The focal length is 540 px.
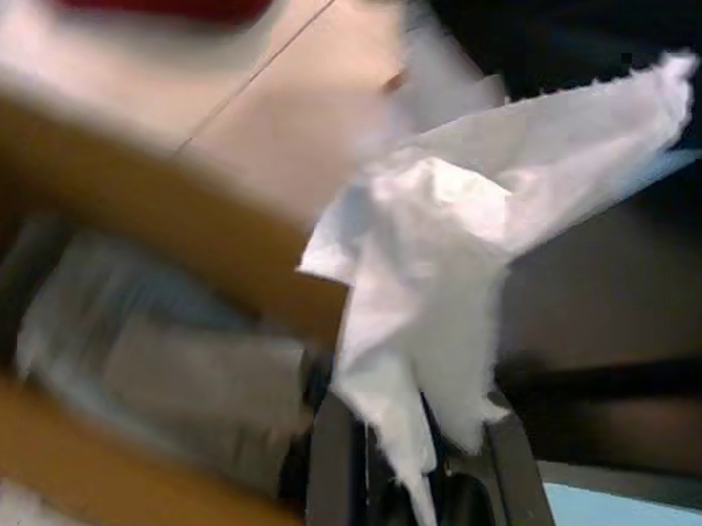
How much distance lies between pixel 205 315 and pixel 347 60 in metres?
0.516

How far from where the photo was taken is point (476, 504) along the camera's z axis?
7.2 cm

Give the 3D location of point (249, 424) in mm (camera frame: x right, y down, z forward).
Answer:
(-100, 158, 539)

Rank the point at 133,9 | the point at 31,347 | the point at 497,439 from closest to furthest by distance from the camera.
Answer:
1. the point at 497,439
2. the point at 31,347
3. the point at 133,9

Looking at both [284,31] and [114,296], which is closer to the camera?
[114,296]

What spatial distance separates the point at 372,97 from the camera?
863mm

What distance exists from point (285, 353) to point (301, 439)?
88 mm

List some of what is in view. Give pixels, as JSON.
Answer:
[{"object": "crumpled white tissue", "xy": [448, 244]}]

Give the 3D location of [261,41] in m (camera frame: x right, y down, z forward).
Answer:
(-0.146, -0.361, 0.863)

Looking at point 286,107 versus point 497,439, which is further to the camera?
point 286,107

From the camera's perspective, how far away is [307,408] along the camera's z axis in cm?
55.9

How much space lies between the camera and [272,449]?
535mm

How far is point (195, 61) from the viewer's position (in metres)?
0.836

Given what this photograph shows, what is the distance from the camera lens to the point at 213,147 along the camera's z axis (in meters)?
0.800

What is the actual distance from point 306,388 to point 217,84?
20.26 inches

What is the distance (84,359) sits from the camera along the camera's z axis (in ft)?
1.661

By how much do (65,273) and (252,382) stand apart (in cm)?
21.1

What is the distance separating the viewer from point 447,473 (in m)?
0.073
